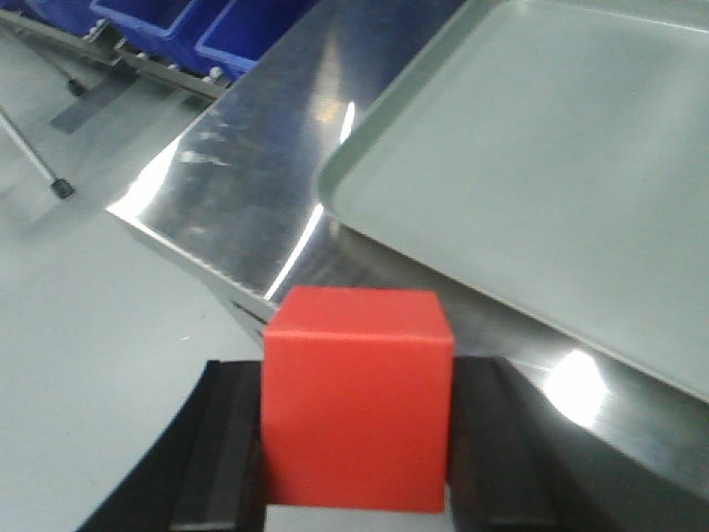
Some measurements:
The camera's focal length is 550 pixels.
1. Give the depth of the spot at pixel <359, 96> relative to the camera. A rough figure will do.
Somewhere near 40 cm.
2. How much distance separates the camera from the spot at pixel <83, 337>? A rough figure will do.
125 cm, roughly.
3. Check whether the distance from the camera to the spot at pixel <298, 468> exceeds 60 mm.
Yes
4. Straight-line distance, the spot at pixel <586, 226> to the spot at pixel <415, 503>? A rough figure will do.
That's roughly 23 cm.
